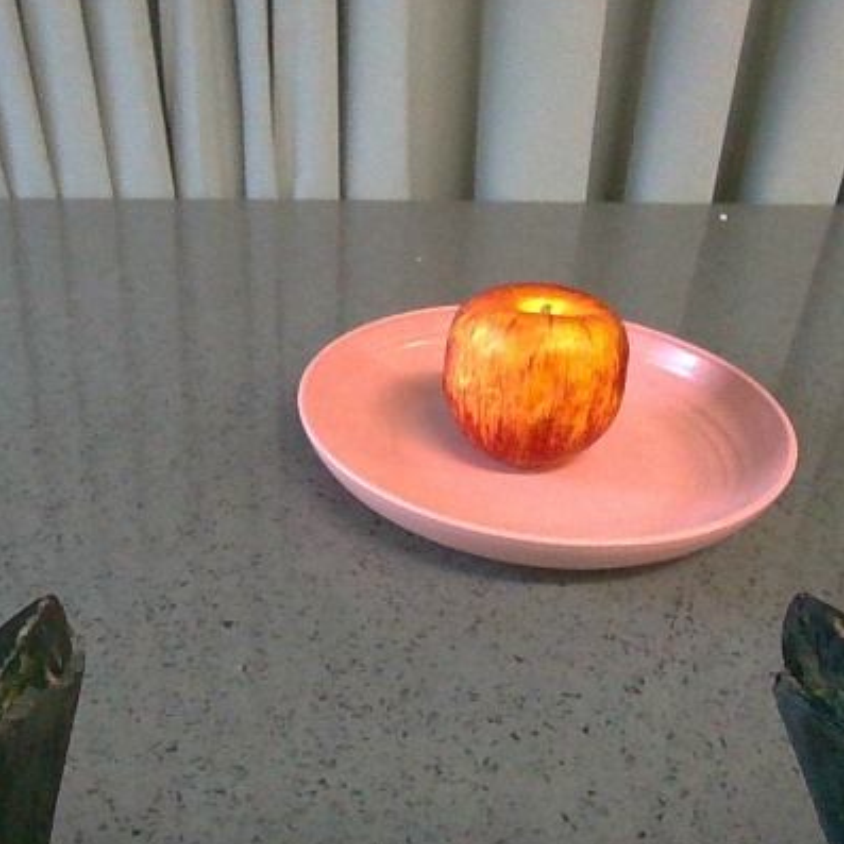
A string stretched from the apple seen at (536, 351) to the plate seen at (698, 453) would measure 9.6 centimetres.
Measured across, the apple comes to 6.8 centimetres.
